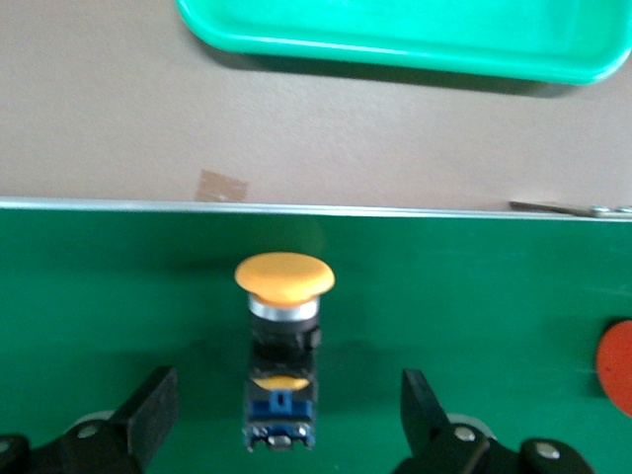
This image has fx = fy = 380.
The straight-line distance between the gripper tips and the yellow button seen at column 281, row 278 is 1.8 inches.
In gripper coordinates, the offset from the fingertips to the green tray seen at column 574, row 41 is 6.6 inches right, 6.7 inches up and 3.4 inches forward.
